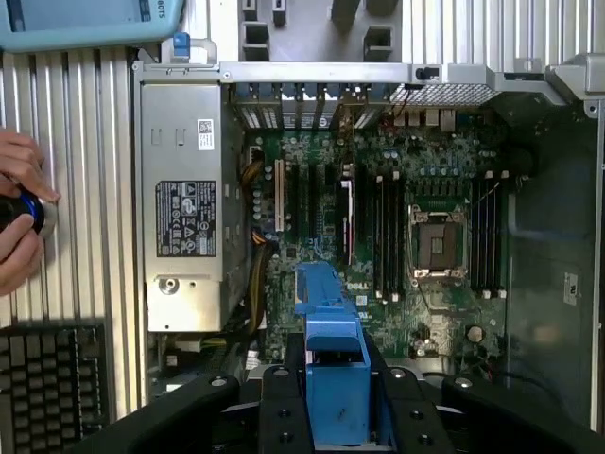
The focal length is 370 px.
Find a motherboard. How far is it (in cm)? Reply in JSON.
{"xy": [400, 205], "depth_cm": 46.1}
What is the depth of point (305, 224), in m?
0.46
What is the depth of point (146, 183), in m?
0.31
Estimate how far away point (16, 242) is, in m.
0.42
